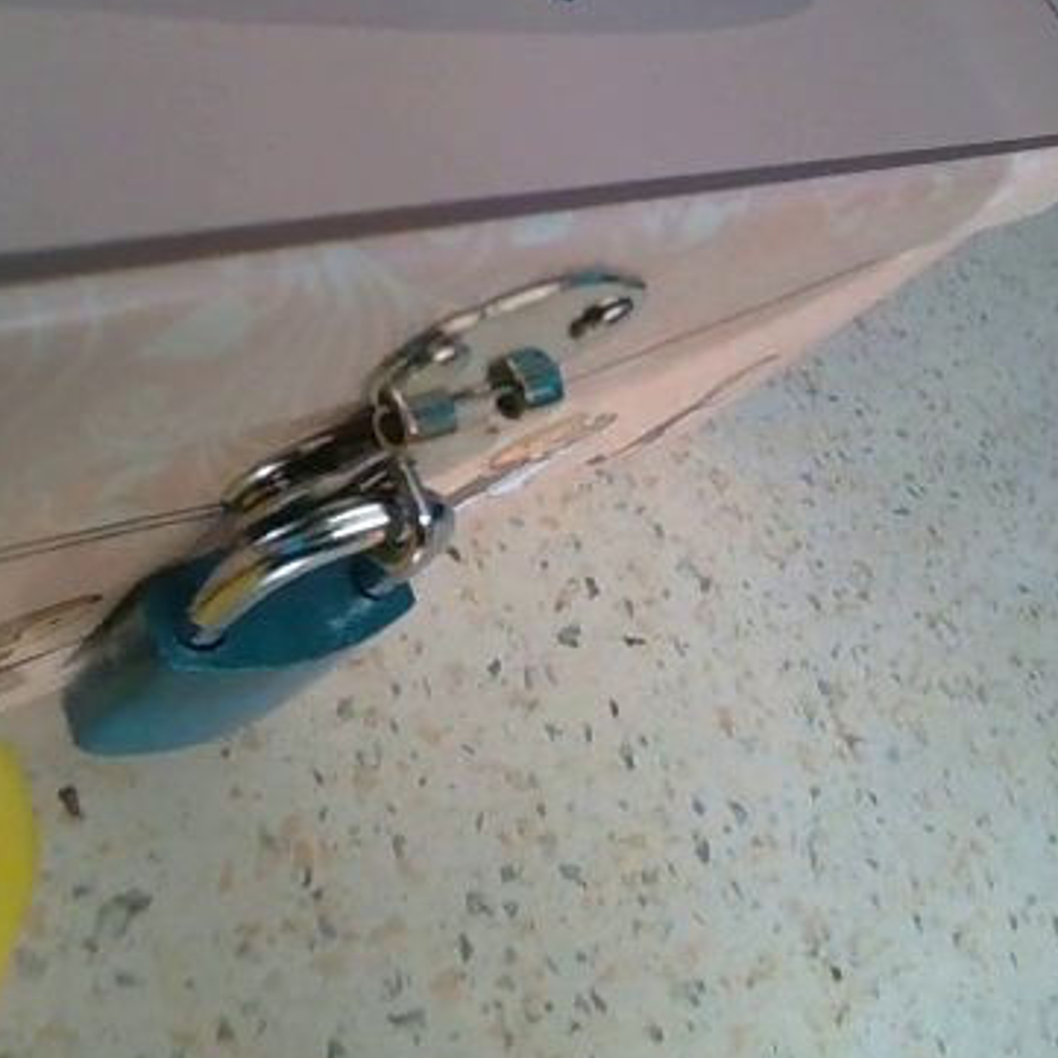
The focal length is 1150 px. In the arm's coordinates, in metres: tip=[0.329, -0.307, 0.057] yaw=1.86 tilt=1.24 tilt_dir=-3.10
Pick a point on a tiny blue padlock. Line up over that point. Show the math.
Tiny blue padlock: pixel (168, 696)
Spot straight below the gripper: (309, 924)
Offset right in the image ~ -0.027 m
Offset up in the image ~ 0.010 m
Image right, in the arm's axes = (cos(yaw), sin(yaw)) = (cos(1.86), sin(1.86)) = (-0.285, 0.958)
Image up, in the arm's axes = (-sin(yaw), cos(yaw)) = (-0.958, -0.285)
Move = offset right * image right + offset up * image up = -0.027 * (-0.285, 0.958) + 0.010 * (-0.958, -0.285) = (-0.002, -0.029) m
Target = tip + move = (0.329, -0.307) + (-0.002, -0.029) = (0.327, -0.336) m
Length of the move = sqrt((-0.002)**2 + (-0.029)**2) = 0.029 m
Lined up before moving (within 0.02 m)? 0.029 >= 0.02, so no
